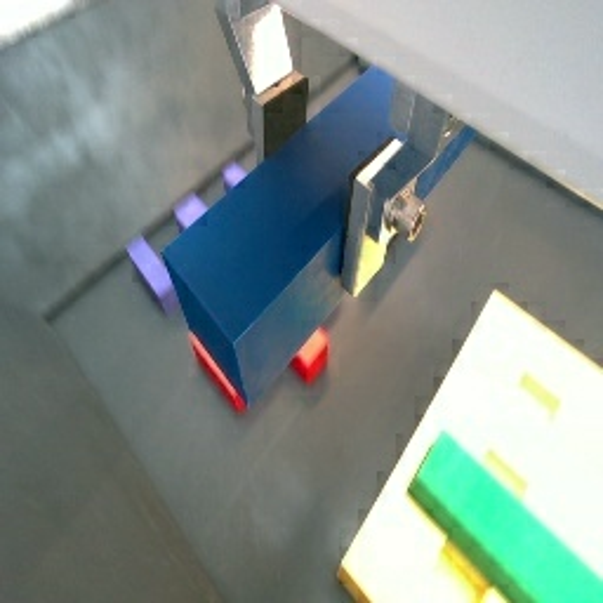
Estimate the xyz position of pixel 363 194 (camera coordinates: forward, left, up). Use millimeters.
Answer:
(121, -23, 27)

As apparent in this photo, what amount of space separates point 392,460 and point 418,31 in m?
0.314

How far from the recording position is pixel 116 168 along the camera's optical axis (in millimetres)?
437

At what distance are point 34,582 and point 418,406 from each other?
12.27 inches

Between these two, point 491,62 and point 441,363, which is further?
point 441,363

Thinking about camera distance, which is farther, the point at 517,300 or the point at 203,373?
the point at 517,300

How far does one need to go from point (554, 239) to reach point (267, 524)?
0.419 m

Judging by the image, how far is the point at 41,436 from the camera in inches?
11.54

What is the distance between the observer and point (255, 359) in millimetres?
135

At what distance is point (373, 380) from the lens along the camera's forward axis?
14.55 inches

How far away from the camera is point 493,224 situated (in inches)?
18.13

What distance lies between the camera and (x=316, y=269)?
138 mm

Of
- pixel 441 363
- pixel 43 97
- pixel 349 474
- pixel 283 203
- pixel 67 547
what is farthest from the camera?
pixel 43 97

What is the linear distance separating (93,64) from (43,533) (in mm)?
378

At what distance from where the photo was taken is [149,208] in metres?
0.458

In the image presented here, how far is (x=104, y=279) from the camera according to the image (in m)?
0.434

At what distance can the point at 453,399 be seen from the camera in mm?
302

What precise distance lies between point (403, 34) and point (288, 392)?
0.320 metres

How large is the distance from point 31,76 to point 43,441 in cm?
30.0

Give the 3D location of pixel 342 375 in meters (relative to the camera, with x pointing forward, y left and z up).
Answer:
(0.372, -0.049, -0.054)

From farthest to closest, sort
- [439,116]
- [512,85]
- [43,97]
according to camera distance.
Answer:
1. [43,97]
2. [439,116]
3. [512,85]

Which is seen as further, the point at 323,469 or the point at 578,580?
the point at 323,469

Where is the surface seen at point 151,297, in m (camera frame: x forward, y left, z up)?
(0.420, 0.163, 0.005)
